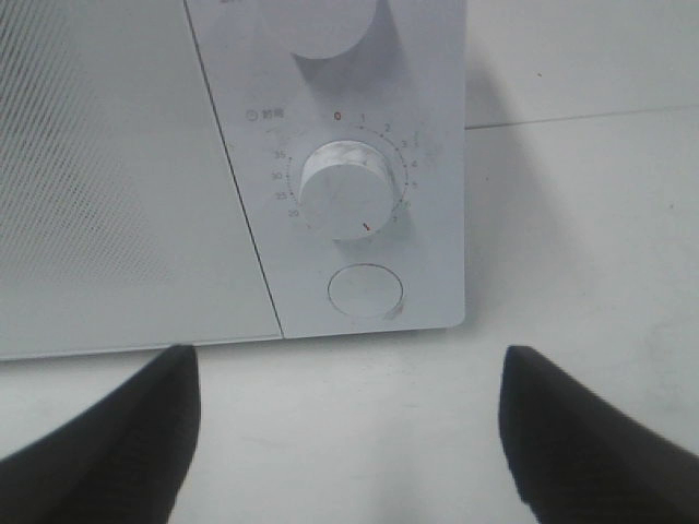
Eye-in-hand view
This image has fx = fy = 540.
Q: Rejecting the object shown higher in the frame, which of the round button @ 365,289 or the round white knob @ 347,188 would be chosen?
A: the round button
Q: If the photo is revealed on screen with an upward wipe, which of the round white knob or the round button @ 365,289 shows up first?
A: the round button
